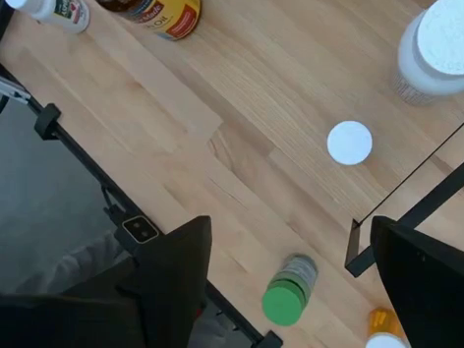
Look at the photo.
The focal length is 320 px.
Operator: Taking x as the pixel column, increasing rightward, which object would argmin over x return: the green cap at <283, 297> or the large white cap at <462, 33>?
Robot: The green cap
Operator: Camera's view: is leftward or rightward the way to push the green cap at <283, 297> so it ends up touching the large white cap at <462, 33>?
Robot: Rightward
